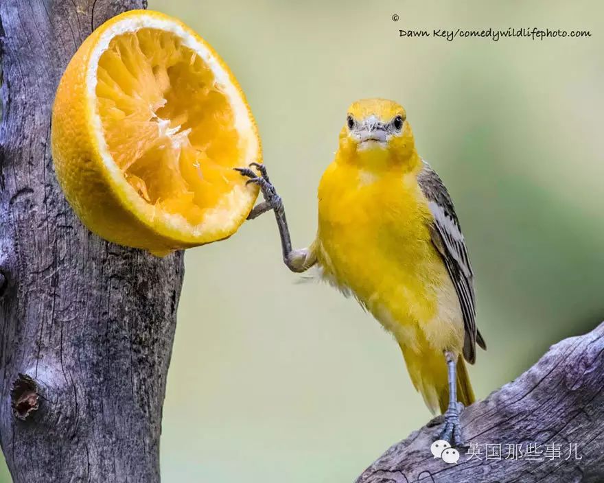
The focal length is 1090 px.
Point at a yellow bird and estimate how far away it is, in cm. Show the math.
Location: (394, 250)
Opposite edges: (350, 107), (460, 442)
Apparent size = sqrt((460 - 350)^2 + (442 - 107)^2) = 353 px
Actual size ≈ 12.4 cm
Depth = focal length * actual size / apparent size = 1090 * 12.4 / 353 = 38.3 cm
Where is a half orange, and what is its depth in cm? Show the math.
Location: (152, 136)
Opposite edges: (117, 16), (185, 247)
Apparent size = sqrt((185 - 117)^2 + (247 - 16)^2) = 241 px
Actual size ≈ 7.4 cm
Depth = focal length * actual size / apparent size = 1090 * 7.4 / 241 = 33.5 cm
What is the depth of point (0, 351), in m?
0.354
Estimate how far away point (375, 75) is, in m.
0.384
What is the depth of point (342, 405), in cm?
45.9
